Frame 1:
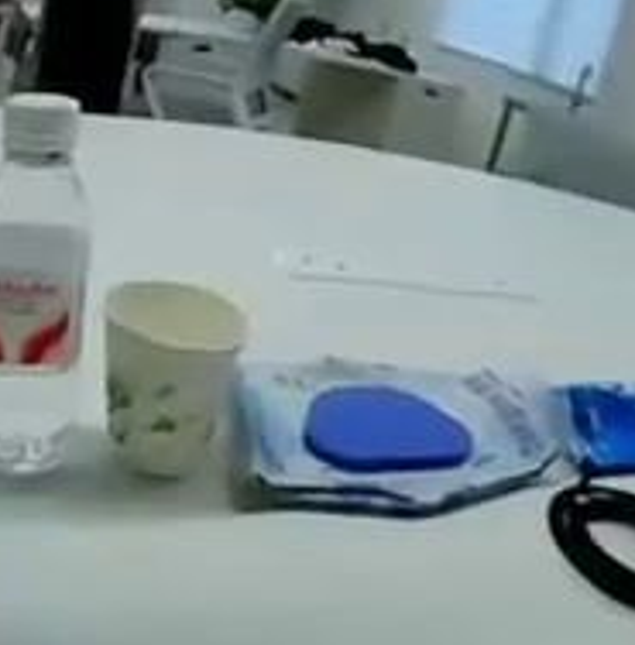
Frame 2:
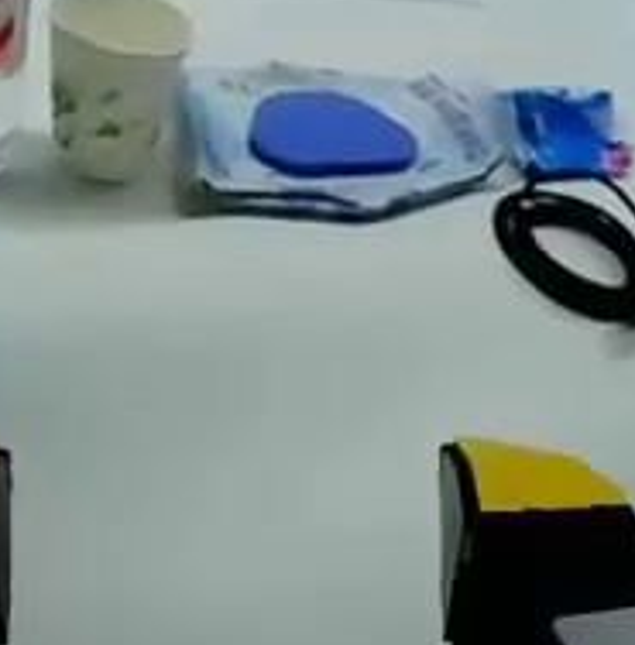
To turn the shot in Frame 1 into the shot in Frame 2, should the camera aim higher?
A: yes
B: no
B
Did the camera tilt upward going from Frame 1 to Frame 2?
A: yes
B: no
B
